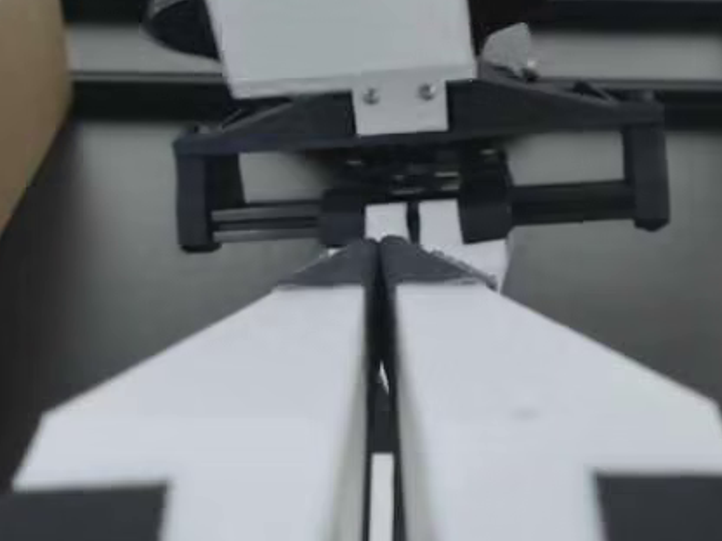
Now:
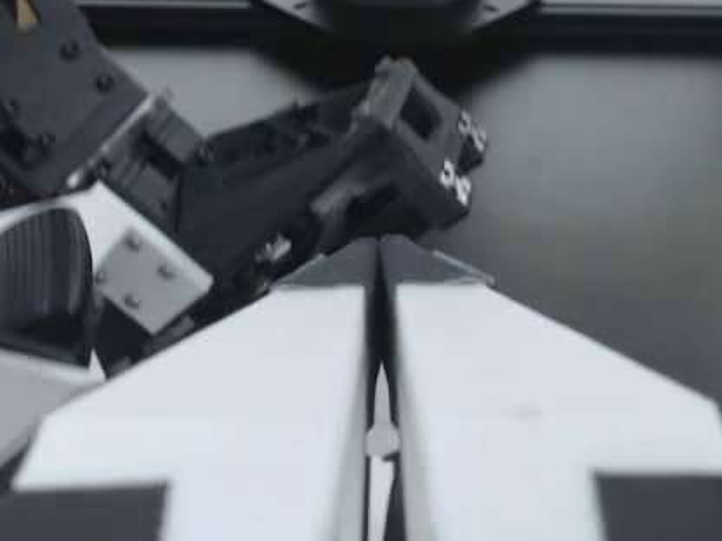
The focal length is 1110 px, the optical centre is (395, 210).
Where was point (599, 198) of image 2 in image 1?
[595, 269]
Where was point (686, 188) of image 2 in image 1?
[680, 259]
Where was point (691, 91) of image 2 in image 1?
[684, 163]
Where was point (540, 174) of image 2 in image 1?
[537, 246]
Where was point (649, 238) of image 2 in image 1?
[645, 308]
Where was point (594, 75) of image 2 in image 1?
[589, 148]
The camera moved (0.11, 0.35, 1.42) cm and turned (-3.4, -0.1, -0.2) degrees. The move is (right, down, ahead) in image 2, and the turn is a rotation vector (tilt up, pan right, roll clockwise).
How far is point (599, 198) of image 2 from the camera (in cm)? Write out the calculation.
Match in image 1: (595, 269)
Lens distortion: small
With the camera's turn undone = (595, 269) rotated by (3.4, 0.1, 0.2) degrees = (597, 204)
Shift in y = 204 - 198 = 6 px, too small to triangulate
Depth ≈ 60.8 cm
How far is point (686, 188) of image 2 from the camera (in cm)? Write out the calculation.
Match in image 1: (680, 259)
Lens distortion: small
With the camera's turn undone = (680, 259) rotated by (3.4, 0.1, 0.2) degrees = (682, 194)
Shift in y = 194 - 188 = 6 px, too small to triangulate
Depth ≈ 61.7 cm
